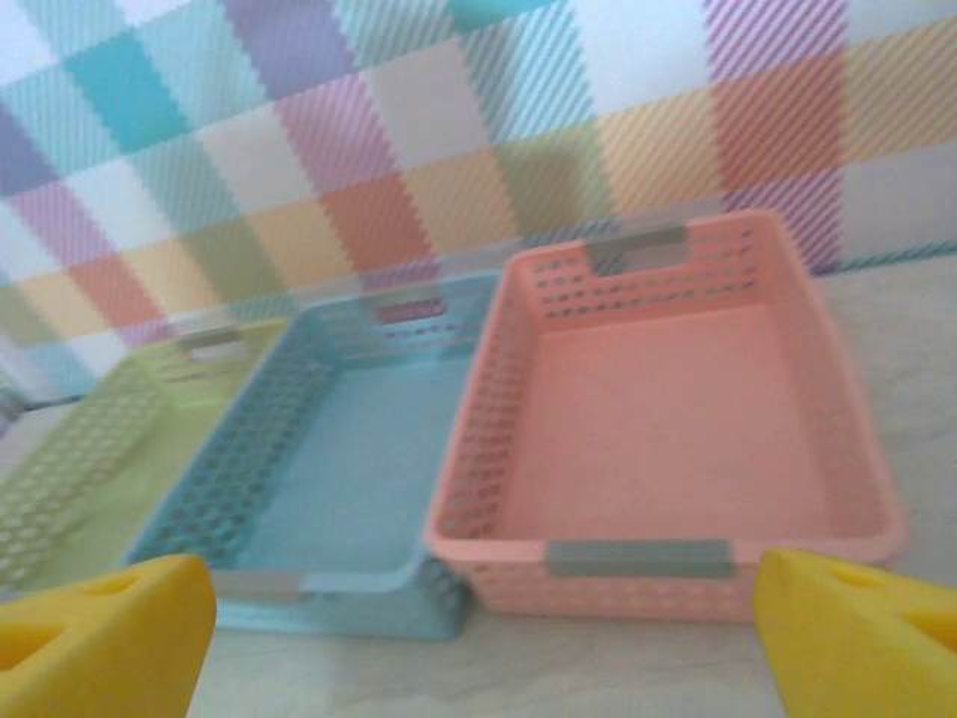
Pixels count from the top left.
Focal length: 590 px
The distance from the gripper fingertips to the blue basket at (x=304, y=497) is what? A rough figure will do. Write numbers in words.
Forty-one centimetres
Is the dimpled grey grip at (x=696, y=557) still farther away than 6.5 centimetres along the line the tool tip is pointing? (Y/N)
Y
Is the dimpled grey grip at (x=696, y=557) sitting left or right of the fingertips?
Right
In the approach direction, what's the distance between the fingertips and the perforated pink plastic basket at (x=663, y=425)? A rough figure will do. Write numbers in words.
Twenty-eight centimetres
what sideways move puts the gripper in line with the perforated pink plastic basket at (x=663, y=425)? A rough figure will do. Write numbers in words.
Right thirteen centimetres
